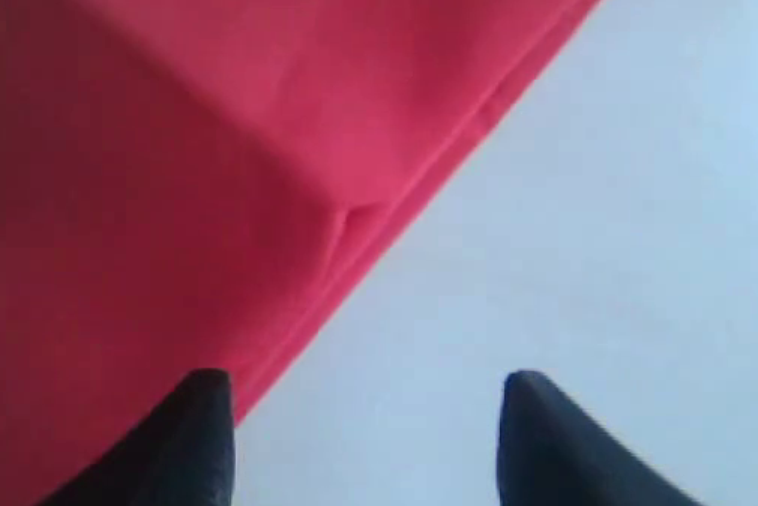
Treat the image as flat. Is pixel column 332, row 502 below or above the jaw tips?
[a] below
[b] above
a

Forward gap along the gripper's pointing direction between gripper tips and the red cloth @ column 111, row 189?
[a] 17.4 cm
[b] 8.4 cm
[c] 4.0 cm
c

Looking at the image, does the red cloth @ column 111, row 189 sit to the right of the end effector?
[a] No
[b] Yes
a

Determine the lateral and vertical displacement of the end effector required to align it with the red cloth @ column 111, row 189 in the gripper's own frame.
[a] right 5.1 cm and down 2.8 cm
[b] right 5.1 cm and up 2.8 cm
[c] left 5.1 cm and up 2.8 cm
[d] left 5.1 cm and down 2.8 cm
c

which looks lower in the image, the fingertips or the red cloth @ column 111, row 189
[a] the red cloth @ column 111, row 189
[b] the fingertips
b

